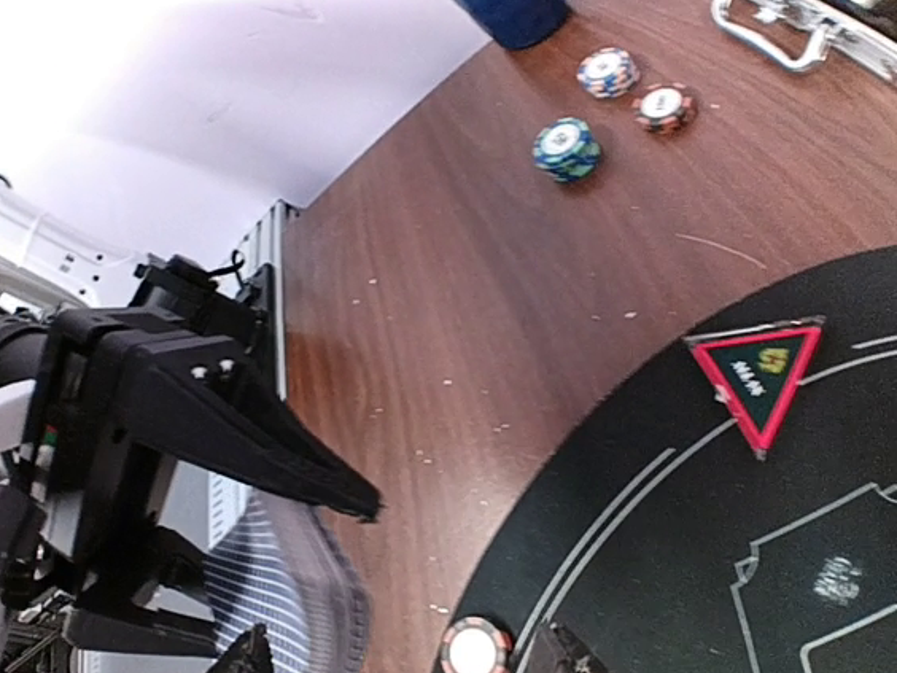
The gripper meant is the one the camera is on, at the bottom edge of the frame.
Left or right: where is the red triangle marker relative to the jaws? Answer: right
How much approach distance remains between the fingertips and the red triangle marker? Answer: 12.7 centimeters
